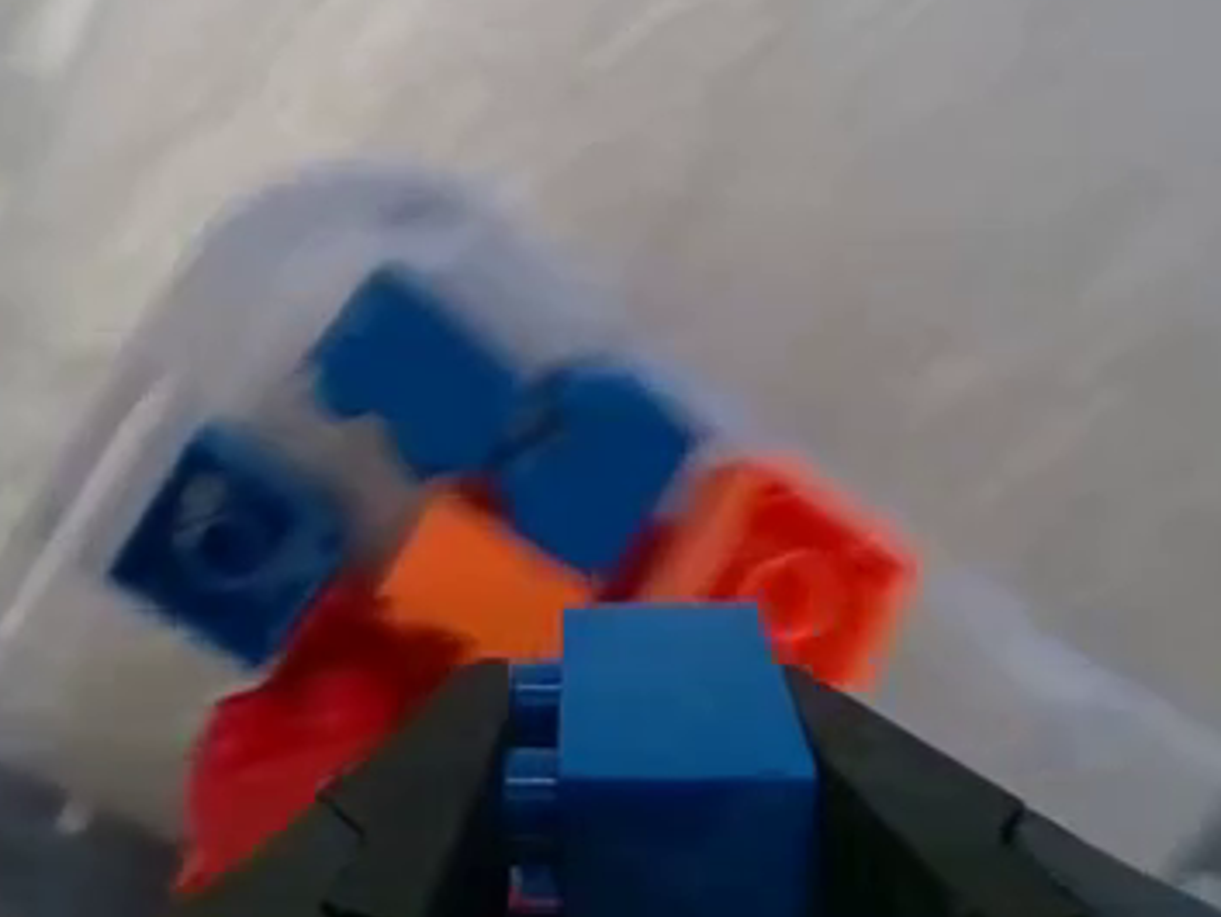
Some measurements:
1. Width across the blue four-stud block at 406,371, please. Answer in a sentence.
I'd say 0.021 metres.
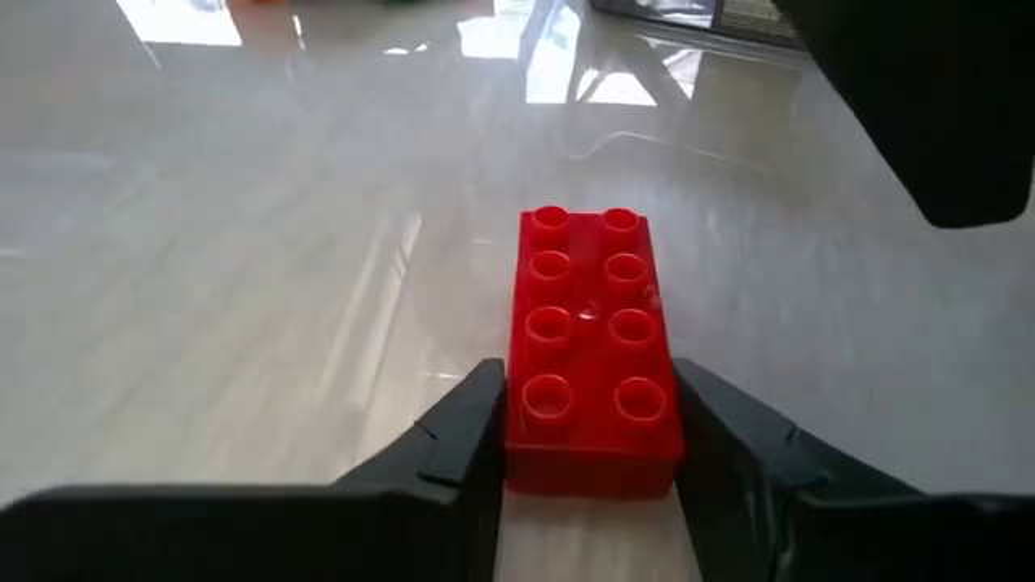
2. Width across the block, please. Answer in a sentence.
I'd say 0.029 metres.
